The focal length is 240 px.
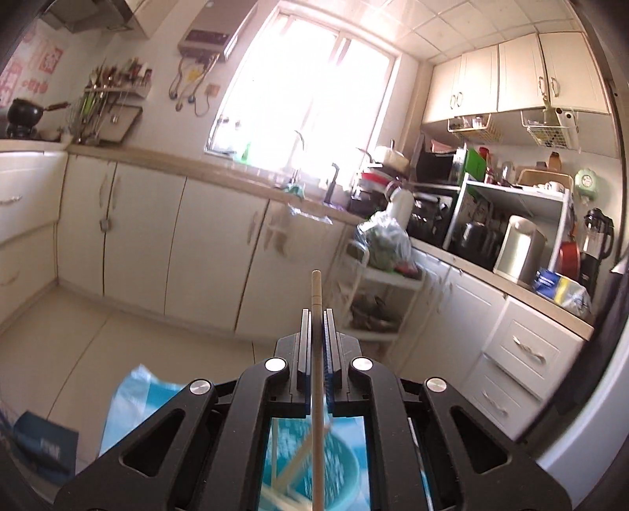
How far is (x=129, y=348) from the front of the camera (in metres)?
0.775

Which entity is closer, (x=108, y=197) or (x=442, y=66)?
(x=108, y=197)

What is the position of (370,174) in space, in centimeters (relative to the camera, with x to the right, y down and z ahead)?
(33.8, -47.7, 133.8)

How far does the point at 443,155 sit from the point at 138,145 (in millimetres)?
1972

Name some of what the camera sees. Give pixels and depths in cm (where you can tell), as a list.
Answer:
- thin pale wooden chopstick [316,393]
- cream kitchen cabinets [213,244]: 97.5 cm
- blurred teal perforated plastic basket [338,467]

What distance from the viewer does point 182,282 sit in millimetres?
987

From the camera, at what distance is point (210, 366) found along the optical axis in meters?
0.925

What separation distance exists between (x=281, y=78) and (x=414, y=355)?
1867 millimetres

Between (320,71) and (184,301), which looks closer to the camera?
(184,301)

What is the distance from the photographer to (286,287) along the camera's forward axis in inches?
43.96

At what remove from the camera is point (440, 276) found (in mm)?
959

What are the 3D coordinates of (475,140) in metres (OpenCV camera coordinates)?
(1.064, -0.749, 1.185)

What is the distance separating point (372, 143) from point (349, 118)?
0.250m

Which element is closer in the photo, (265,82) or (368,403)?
(368,403)

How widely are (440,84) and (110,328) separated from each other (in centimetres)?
259.1

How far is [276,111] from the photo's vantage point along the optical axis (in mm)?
1408

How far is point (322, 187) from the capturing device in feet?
5.231

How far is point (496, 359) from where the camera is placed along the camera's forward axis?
58.1 centimetres
